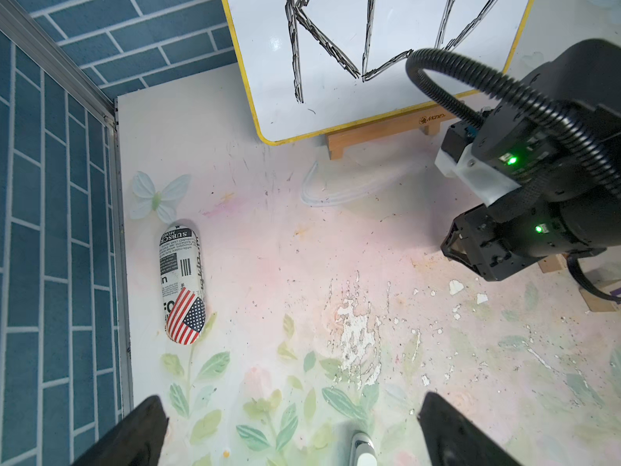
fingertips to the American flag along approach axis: 9.8 inches
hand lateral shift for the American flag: 6.1 inches left
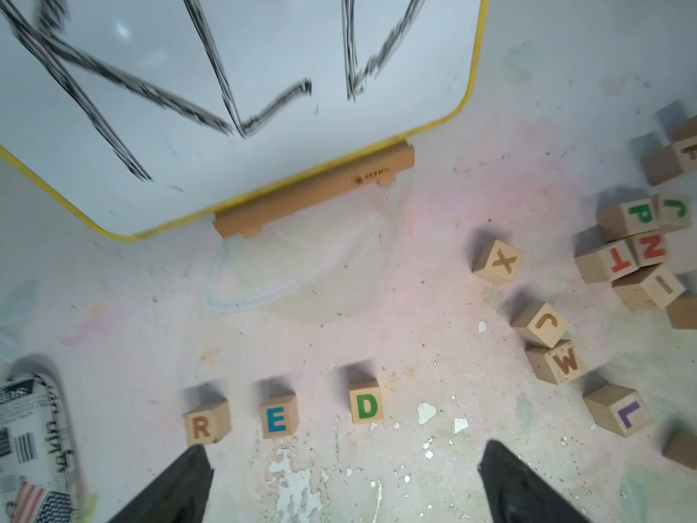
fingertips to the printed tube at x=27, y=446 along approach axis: 4.6 inches
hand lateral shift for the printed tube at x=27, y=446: 11.8 inches left
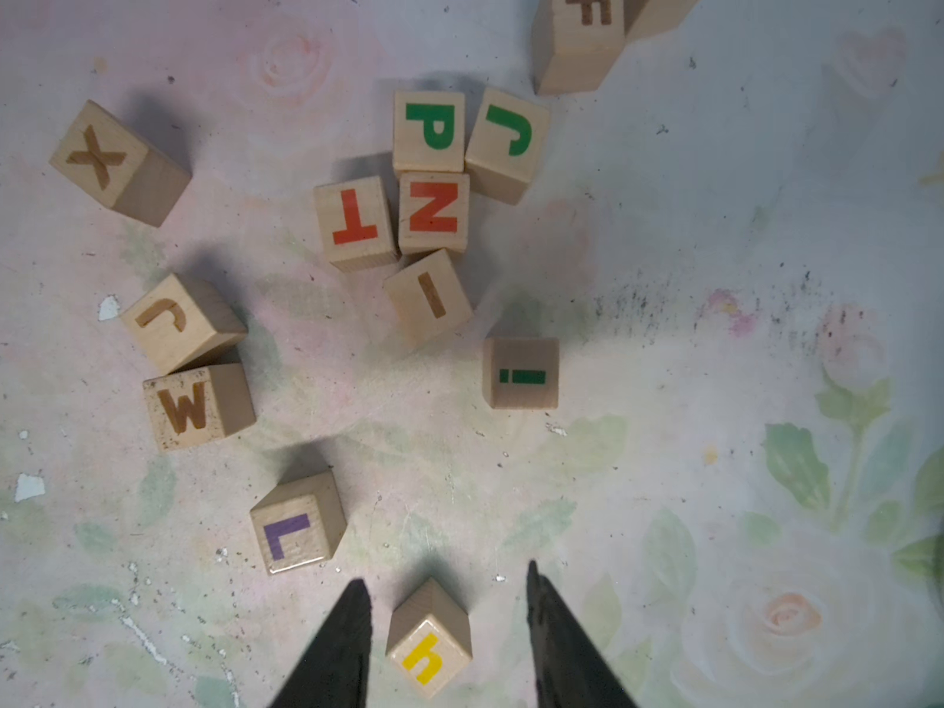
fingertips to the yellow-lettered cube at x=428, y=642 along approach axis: 1.8 inches
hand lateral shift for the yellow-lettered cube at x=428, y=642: 0.2 inches left
